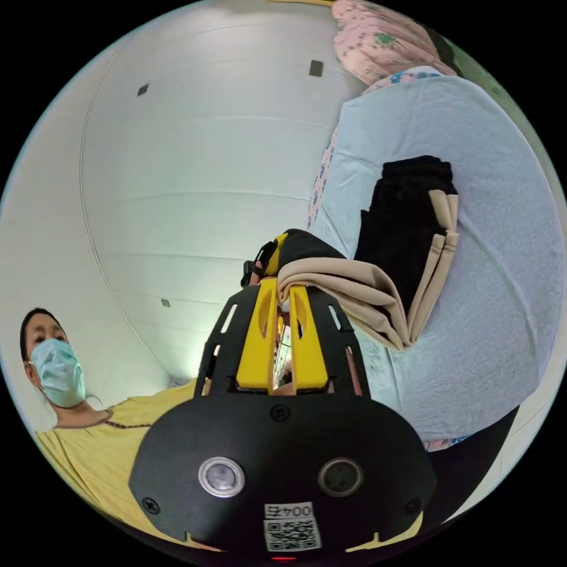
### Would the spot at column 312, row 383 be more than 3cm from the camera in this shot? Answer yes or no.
yes

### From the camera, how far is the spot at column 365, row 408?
The camera is 4.4cm from the spot at column 365, row 408.

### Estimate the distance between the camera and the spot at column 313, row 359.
Close to 6.9cm.

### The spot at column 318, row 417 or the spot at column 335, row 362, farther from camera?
Probably the spot at column 335, row 362.

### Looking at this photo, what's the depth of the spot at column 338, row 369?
6.4cm from the camera.

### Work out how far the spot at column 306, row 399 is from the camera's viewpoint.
I'd say 4.9cm.

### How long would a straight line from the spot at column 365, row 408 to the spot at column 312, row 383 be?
Close to 2.4cm.

